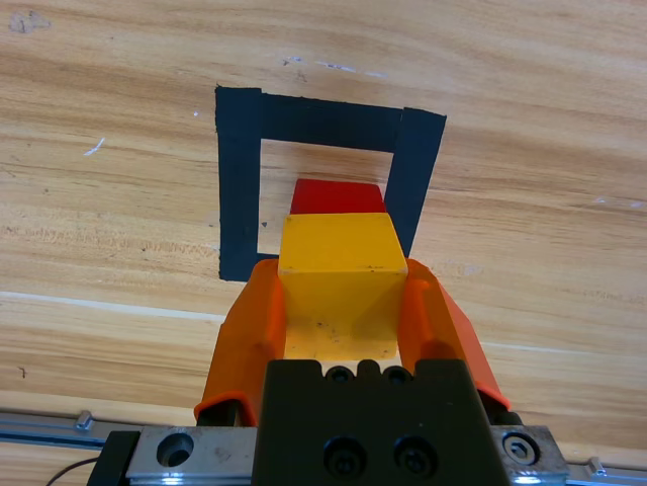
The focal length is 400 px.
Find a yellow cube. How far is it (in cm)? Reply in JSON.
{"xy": [342, 263], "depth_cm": 12.9}
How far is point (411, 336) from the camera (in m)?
0.119
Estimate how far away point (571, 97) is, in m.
0.170
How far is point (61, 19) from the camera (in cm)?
16.0
